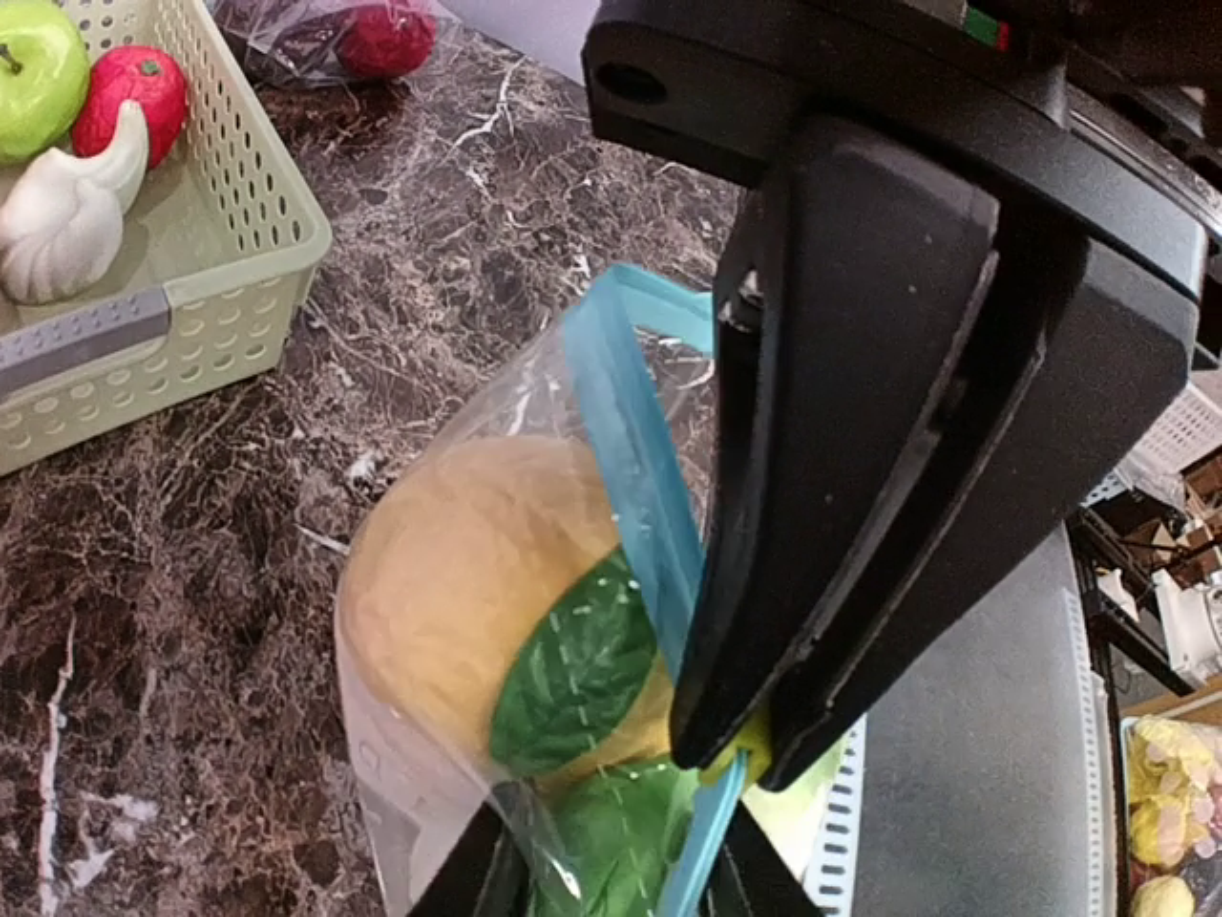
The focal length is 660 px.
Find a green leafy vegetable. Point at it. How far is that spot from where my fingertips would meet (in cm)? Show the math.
Where the fingertips would meet: at (610, 808), depth ≈ 9.2 cm
Green leafy vegetable: at (579, 673), depth ≈ 9.0 cm
Ahead = object depth - fingertip depth = 9.0 - 9.2 = -0.2 cm
Right of the fingertips ≈ -0.5 cm
Down from the fingertips ≈ -2.4 cm
Distance = √(ahead² + right² + down²) = √((-0.2)² + (-0.5)² + (-2.4)²) = 2.5 cm
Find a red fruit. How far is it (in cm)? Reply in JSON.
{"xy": [388, 42], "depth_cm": 35.0}
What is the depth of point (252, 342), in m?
0.23
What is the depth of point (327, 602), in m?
0.23
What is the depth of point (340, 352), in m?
0.28
